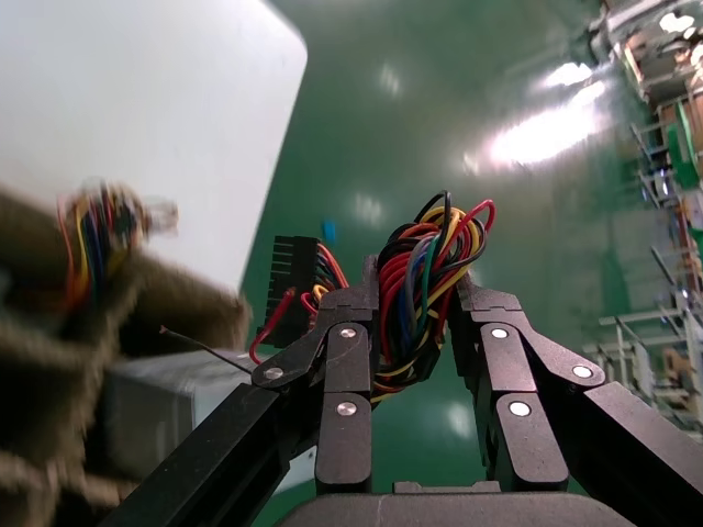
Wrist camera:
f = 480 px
Is the spot at (145,57) or is the spot at (468,46) the farther one from the camera? The spot at (468,46)
Is the spot at (453,25) or is the spot at (354,120) the farther one from the camera? The spot at (453,25)
Is the spot at (395,138) or is the spot at (124,266) the farther one from the camera? The spot at (395,138)
How far off is the spot at (145,57) from the spot at (468,46)? Approx. 2.63 metres
